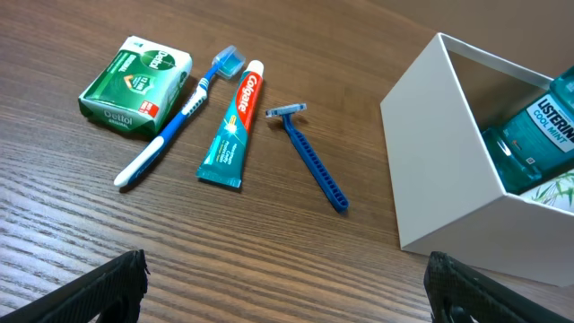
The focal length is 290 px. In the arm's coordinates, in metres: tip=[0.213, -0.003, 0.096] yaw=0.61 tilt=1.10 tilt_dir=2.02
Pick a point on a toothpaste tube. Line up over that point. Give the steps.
Toothpaste tube: at (220, 170)
Where the gripper would land: (230, 314)
Gap right in the picture ≈ -0.022 m
Gap up in the picture ≈ 0.100 m
Picture right, in the arm's axes = (cos(yaw), sin(yaw)) = (cos(0.61), sin(0.61)) = (0.820, 0.573)
Picture up, in the arm's axes = (-sin(yaw), cos(yaw)) = (-0.573, 0.820)
Move = gap right * picture right + gap up * picture up = -0.022 * (0.820, 0.573) + 0.100 * (-0.573, 0.820) = (-0.075, 0.069) m
Goal = tip + move = (0.213, -0.003) + (-0.075, 0.069) = (0.138, 0.066) m
Distance to move = sqrt((-0.075)^2 + 0.069^2) = 0.102 m
Lined up already (within 0.02 m)? 0.102 >= 0.02, so no
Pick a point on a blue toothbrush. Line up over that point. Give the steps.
Blue toothbrush: at (226, 65)
Where the gripper would land: (230, 314)
Gap right in the picture ≈ -0.034 m
Gap up in the picture ≈ 0.222 m
Picture right, in the arm's axes = (cos(yaw), sin(yaw)) = (cos(0.61), sin(0.61)) = (0.820, 0.573)
Picture up, in the arm's axes = (-sin(yaw), cos(yaw)) = (-0.573, 0.820)
Move = gap right * picture right + gap up * picture up = -0.034 * (0.820, 0.573) + 0.222 * (-0.573, 0.820) = (-0.155, 0.163) m
Goal = tip + move = (0.213, -0.003) + (-0.155, 0.163) = (0.058, 0.160) m
Distance to move = sqrt((-0.155)^2 + 0.163^2) = 0.225 m
Lined up already (within 0.02 m)? 0.225 >= 0.02, so no
